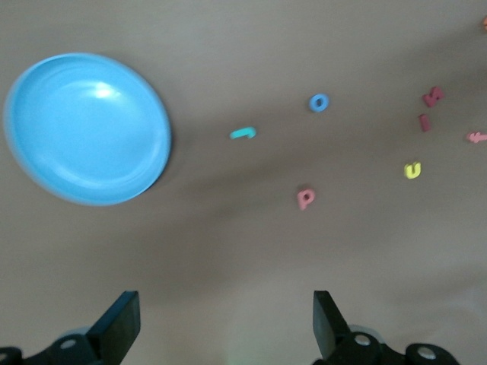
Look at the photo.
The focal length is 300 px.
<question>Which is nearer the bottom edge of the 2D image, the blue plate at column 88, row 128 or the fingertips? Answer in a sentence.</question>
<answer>The fingertips are closer to the bottom edge than the blue plate at column 88, row 128.</answer>
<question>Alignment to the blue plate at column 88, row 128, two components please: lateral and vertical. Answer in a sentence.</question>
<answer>The horizontal and vertical correction to target the blue plate at column 88, row 128 is 20.2cm to the left and 11.8cm up.</answer>
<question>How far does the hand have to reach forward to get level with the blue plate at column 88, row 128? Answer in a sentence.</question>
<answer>Ignoring sideways offset, the blue plate at column 88, row 128 is ahead of the fingertips along the gripper's pointing direction by 24.2cm.</answer>
